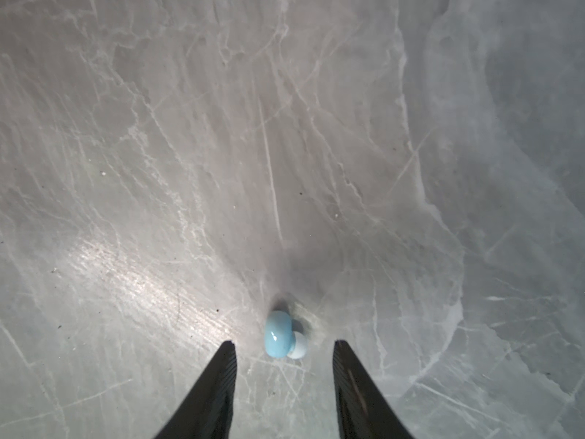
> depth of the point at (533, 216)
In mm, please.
141
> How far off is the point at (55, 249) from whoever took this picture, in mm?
118
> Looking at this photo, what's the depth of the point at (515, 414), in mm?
163
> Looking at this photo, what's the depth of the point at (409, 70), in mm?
120
